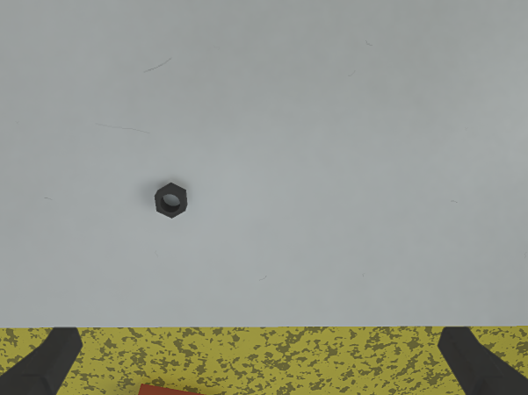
<question>According to the camera on the gripper, do we move up or down to point at the point at (x=388, y=125)?
Options: up | down</question>
<answer>up</answer>
<question>what's the forward distance to the nut seen at (x=165, y=206) from the fingertips along the gripper's pointing direction
Options: 15 centimeters | 24 centimeters | 10 centimeters | 6 centimeters</question>
<answer>10 centimeters</answer>
<question>how to center the jaws on the point at (x=39, y=13)? left or right, up or down, how much
Options: 10 centimeters to the left, then 9 centimeters down | 10 centimeters to the right, then 9 centimeters down | 10 centimeters to the right, then 9 centimeters up | 10 centimeters to the left, then 9 centimeters up</question>
<answer>10 centimeters to the left, then 9 centimeters up</answer>
<question>Test item: indicate whether the nut seen at (x=165, y=206) is located left or right of the gripper.
Options: right | left</question>
<answer>left</answer>
